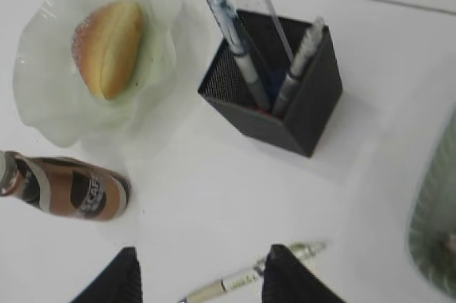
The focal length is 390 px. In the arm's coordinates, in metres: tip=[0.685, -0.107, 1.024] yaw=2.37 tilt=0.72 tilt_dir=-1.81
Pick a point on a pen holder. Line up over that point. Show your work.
Pen holder: at (275, 78)
Going straight down, the gripper lands at: (306, 247)
Offset right in the picture ~ -0.018 m
Offset up in the picture ~ 0.157 m
Picture right, in the arm's axes = (cos(yaw), sin(yaw)) = (cos(2.37), sin(2.37)) = (-0.717, 0.697)
Picture up, in the arm's axes = (-sin(yaw), cos(yaw)) = (-0.697, -0.717)
Move = offset right * picture right + offset up * picture up = -0.018 * (-0.717, 0.697) + 0.157 * (-0.697, -0.717) = (-0.097, -0.125) m
Goal = tip + move = (0.685, -0.107) + (-0.097, -0.125) = (0.588, -0.232) m
Length of the move = sqrt((-0.097)**2 + (-0.125)**2) = 0.158 m
Lined up already (within 0.02 m)? 0.158 >= 0.02, so no
